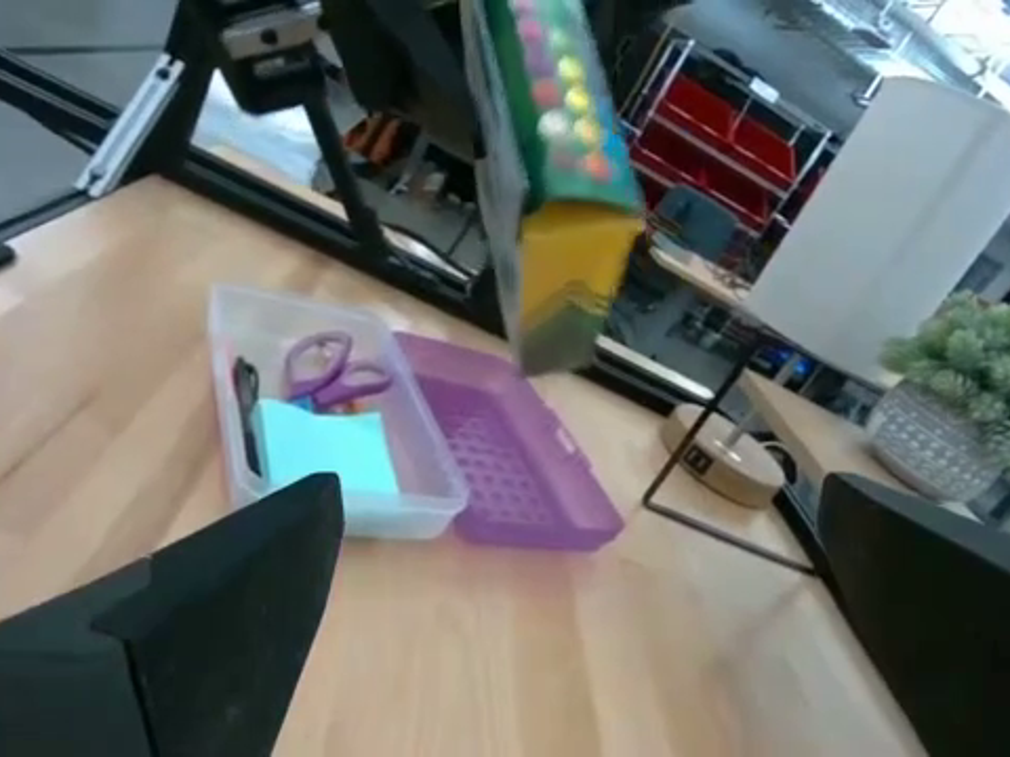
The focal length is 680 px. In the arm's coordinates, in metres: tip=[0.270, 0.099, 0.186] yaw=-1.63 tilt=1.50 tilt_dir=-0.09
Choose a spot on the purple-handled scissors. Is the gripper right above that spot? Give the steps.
Purple-handled scissors: pixel (327, 369)
Where the gripper would land: below the image
Gap right in the image ~ -0.069 m
Gap up in the image ~ 0.341 m
Image right, in the arm's axes = (cos(yaw), sin(yaw)) = (cos(-1.63), sin(-1.63)) = (-0.059, -0.998)
Image up, in the arm's axes = (-sin(yaw), cos(yaw)) = (0.998, -0.059)
Move = gap right * image right + gap up * image up = -0.069 * (-0.059, -0.998) + 0.341 * (0.998, -0.059) = (0.344, 0.049) m
New position = tip + move = (0.270, 0.099) + (0.344, 0.049) = (0.614, 0.148) m
Length of the move = sqrt(0.344**2 + 0.049**2) = 0.347 m
Lined up (within 0.02 m)? 0.347 >= 0.02, so no
